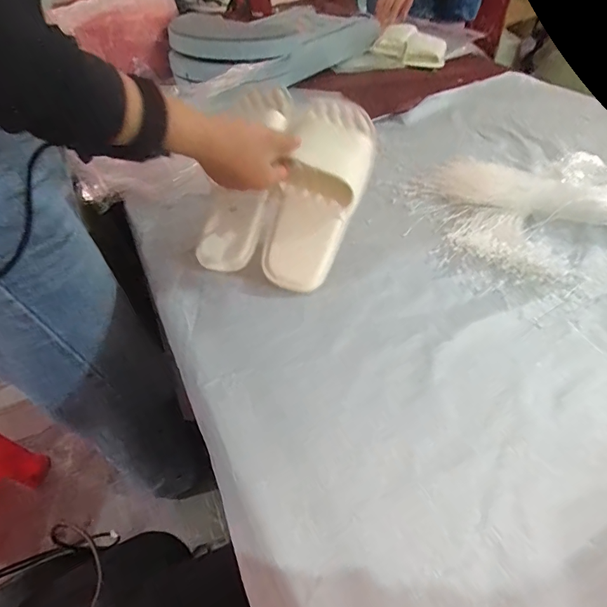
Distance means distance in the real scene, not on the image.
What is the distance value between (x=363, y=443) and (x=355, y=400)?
0.127ft

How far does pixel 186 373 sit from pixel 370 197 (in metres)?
0.355

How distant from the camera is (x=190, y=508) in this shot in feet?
3.002

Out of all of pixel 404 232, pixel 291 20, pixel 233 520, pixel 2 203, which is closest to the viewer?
pixel 233 520

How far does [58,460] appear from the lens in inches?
39.63

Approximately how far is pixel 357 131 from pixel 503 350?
295 mm

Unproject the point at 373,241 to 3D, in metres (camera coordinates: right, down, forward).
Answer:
(0.091, -0.080, 0.516)

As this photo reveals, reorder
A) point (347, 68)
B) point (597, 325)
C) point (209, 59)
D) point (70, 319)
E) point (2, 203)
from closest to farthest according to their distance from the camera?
point (2, 203), point (597, 325), point (70, 319), point (209, 59), point (347, 68)

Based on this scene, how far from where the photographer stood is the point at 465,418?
1.127ft

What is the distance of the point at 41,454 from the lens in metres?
1.005

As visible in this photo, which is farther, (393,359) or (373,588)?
(393,359)

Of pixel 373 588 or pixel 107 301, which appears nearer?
pixel 373 588

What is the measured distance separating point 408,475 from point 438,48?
3.344 ft

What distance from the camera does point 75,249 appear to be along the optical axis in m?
0.446

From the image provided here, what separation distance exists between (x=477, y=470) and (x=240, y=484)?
0.189 m

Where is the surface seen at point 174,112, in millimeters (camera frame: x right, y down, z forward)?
(-96, -141, 294)

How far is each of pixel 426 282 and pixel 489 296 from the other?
0.068 metres

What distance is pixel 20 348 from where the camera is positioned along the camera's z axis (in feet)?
1.470

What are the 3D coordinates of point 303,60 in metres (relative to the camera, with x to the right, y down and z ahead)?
(0.001, -0.524, 0.858)

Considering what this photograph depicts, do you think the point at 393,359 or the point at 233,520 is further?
the point at 393,359

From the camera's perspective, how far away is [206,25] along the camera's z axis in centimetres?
90.5

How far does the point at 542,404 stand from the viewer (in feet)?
1.153

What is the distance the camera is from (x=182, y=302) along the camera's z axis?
0.456 metres
